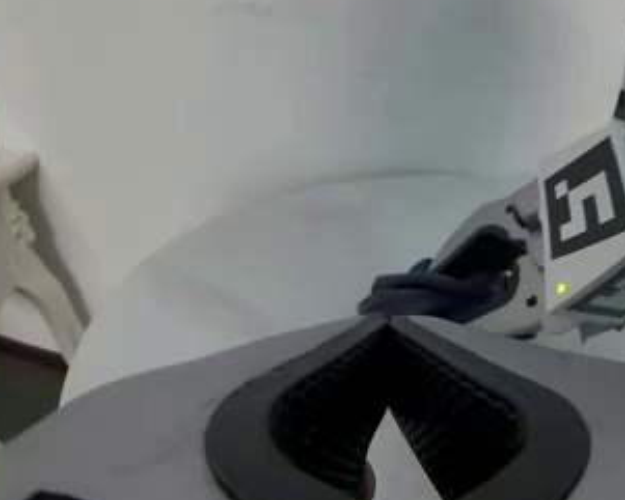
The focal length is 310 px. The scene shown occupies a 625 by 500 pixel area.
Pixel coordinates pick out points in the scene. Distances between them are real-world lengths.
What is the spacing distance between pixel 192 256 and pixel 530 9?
2.165ft

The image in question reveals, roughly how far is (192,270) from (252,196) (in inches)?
10.82

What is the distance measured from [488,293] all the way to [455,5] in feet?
1.518

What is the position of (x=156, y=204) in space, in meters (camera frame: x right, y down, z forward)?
(-0.302, -0.076, 0.599)

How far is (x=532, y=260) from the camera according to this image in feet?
0.595

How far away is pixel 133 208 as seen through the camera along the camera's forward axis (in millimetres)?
606

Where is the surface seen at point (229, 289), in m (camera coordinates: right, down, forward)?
(-0.081, 0.040, 0.322)

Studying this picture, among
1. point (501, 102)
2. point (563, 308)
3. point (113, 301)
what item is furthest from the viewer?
point (501, 102)

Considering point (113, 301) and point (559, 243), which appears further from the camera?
point (113, 301)

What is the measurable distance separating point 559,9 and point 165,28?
0.706 m

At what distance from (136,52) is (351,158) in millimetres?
411

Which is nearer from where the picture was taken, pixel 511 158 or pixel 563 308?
pixel 563 308

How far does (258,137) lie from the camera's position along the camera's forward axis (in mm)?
519

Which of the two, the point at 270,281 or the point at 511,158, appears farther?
the point at 511,158

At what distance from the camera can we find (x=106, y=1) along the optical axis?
37.9 cm

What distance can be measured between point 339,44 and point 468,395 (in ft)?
1.639

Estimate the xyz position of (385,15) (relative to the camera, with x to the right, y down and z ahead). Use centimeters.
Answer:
(10.1, -36.1, 39.1)

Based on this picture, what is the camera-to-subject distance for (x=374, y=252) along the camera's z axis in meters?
0.372

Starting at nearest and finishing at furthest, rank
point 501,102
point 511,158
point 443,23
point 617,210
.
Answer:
point 617,210 → point 443,23 → point 501,102 → point 511,158

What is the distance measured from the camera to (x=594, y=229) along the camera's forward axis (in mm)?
110

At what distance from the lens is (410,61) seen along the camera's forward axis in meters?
0.433

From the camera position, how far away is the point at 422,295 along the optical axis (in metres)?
0.241

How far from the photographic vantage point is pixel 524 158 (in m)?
0.538
